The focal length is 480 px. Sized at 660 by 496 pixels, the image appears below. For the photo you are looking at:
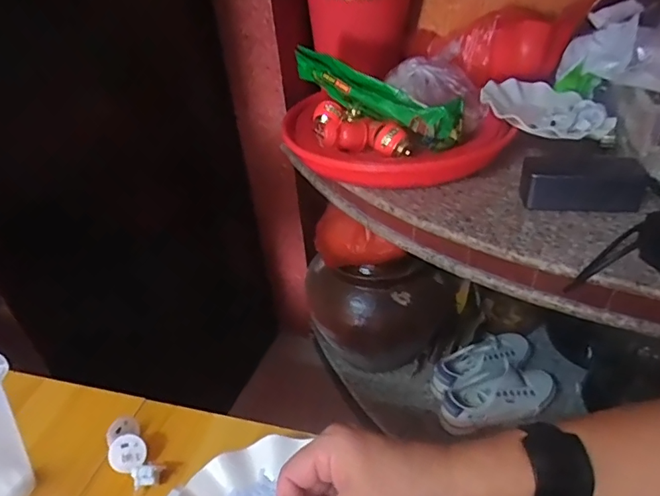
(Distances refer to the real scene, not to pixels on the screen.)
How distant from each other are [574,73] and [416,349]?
602mm

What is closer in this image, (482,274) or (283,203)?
(482,274)

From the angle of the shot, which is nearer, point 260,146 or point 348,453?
point 348,453

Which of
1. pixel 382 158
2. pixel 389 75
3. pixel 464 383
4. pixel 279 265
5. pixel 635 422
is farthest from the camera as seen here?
pixel 279 265

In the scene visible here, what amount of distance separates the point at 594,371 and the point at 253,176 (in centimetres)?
76.4

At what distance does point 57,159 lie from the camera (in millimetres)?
875

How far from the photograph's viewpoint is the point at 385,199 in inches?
25.75

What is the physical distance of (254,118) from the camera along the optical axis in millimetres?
949

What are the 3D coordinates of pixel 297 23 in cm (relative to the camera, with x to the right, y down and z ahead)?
(-6.3, -44.0, 94.7)

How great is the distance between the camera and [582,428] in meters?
0.321

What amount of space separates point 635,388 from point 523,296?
44.4 centimetres

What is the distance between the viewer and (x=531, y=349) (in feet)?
3.575

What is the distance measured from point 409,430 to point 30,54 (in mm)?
954

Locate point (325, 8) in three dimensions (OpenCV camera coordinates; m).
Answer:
(-0.009, -0.432, 0.870)

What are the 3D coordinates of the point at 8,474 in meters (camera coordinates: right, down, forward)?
(-0.286, 0.201, 0.428)

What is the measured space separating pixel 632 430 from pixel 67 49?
2.957ft

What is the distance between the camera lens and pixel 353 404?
3.453ft

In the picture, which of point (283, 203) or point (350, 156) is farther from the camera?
point (283, 203)

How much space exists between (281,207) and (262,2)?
0.407m

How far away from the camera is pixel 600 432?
31.5cm

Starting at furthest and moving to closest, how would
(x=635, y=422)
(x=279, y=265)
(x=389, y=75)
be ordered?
(x=279, y=265) > (x=389, y=75) > (x=635, y=422)

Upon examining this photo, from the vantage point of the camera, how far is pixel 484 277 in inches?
22.83

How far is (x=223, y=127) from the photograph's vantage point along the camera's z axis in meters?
0.957
